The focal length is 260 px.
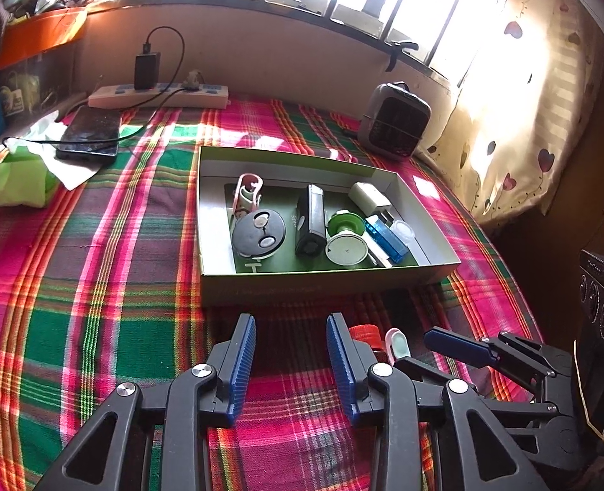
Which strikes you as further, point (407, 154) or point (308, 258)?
point (407, 154)

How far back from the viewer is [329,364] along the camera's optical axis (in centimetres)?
15.6

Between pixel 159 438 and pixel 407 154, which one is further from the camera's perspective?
pixel 407 154

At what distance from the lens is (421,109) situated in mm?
377

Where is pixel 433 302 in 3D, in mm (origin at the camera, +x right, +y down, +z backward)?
(130, 55, -227)

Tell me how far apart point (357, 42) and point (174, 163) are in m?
0.49

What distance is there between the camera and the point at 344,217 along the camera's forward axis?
21.5 centimetres

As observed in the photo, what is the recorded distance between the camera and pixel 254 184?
0.23 meters

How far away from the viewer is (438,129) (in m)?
0.57

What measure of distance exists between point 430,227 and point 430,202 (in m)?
0.15

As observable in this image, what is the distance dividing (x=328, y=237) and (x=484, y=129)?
586 mm

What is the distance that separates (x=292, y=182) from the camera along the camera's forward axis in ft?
0.90

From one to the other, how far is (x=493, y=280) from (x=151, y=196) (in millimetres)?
442

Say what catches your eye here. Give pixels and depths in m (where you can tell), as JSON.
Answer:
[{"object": "power strip", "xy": [159, 95], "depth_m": 0.324}, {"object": "phone", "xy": [88, 135], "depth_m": 0.200}, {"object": "pink holder", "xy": [396, 342], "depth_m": 0.157}, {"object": "black round gadget", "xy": [259, 233], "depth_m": 0.184}, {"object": "green tissue pack", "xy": [17, 179]}, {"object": "red cap", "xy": [362, 332], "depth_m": 0.150}]

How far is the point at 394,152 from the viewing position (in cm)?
43.5

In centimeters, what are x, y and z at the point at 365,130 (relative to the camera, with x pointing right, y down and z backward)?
(11.4, -20.5, -41.8)

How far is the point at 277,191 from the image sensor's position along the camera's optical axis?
25.7 centimetres

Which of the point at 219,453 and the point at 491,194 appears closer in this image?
the point at 219,453
